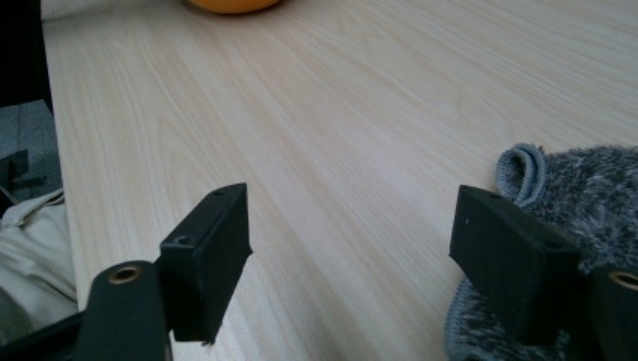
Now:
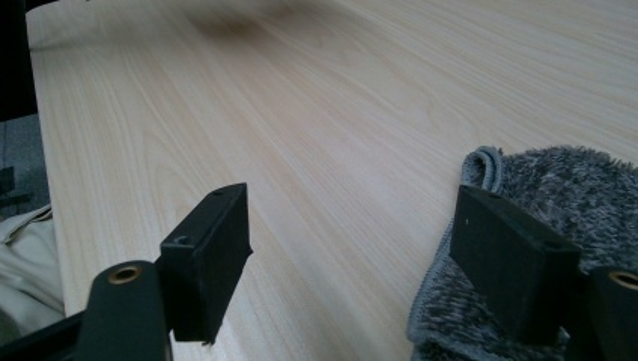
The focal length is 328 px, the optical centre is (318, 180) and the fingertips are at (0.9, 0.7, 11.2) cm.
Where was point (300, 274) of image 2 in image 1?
[322, 274]
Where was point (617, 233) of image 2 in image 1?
out of view
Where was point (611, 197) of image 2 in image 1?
out of view
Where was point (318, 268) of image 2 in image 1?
[341, 268]
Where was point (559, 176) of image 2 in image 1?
[608, 179]
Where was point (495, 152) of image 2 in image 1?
[536, 150]
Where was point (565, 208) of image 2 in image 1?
[620, 215]
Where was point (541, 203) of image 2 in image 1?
[589, 208]
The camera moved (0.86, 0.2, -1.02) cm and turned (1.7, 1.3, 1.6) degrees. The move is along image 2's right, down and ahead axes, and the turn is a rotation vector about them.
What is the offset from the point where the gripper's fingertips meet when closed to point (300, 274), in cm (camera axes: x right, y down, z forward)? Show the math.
Match in image 1: (322, 274)
Lens distortion: small
Without the rotation = (322, 274) rotated by (-1.7, -1.3, -1.6) degrees = (317, 285)
Shift in x = 317 - 300 = 17 px
Pixels from centre = 317 - 318 = -1 px
Depth = (focal length * move right - pixels from centre * move ahead) / shift = (328 * 0.86 - (-1) * (-1.02)) / 17 = (282.08 - 1.02) / 17 = 281.06 / 17 = 16.5 cm
Right of the camera = (x - centre x) * depth / focal length = (300 - 318) * 16.5 / 328 = -0.9 cm
Down from the camera = (y - centre y) * depth / focal length = (274 - 180) * 16.5 / 328 = 4.7 cm
Offset = (right, down, depth) - fingertips = (-0.9, 4.7, 16.5) - (0.9, 0.7, 11.2) = (-1.8, 4.0, 5.3) cm
Between the fingers? no
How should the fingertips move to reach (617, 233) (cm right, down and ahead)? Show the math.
Match in image 1: out of view, so can't triangulate
Depth: about 12.6 cm
Right of the camera = (x - centre x) * depth / focal length = (617 - 318) * 12.6 / 328 = 11.5 cm
Down from the camera = (y - centre y) * depth / focal length = (233 - 180) * 12.6 / 328 = 2.0 cm
Offset = (right, down, depth) - fingertips = (11.5, 2.0, 12.6) - (0.9, 0.7, 11.2) = (10.6, 1.3, 1.4) cm
Between the fingers? no
